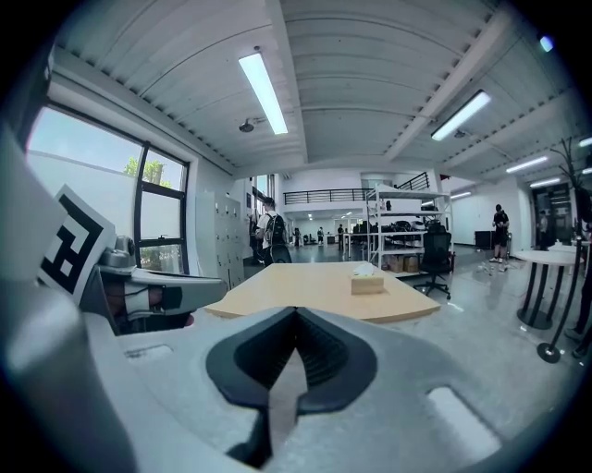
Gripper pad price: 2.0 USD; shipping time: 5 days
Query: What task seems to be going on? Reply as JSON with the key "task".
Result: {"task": "unclear; the gripper is empty and facing a table"}
Query: I want to know how far the spot at [179, 182] is from the camera. I need it in feet. Just the number.
Result: 6.7
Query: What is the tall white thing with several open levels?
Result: It is a shelving rack.
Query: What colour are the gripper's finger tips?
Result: Black
Query: hey which is further back, the spot at [255, 134] or the spot at [240, 314]
Result: spot at [255, 134]
Query: From where the camera sits, does the spot at [379, 144] lie nearer than the tissue box at [367, 284]? Yes or no?
Result: No
Query: the depth at the spot at [238, 282] (feet)? Just the number.
Result: 8.5
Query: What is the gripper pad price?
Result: 2.0 USD
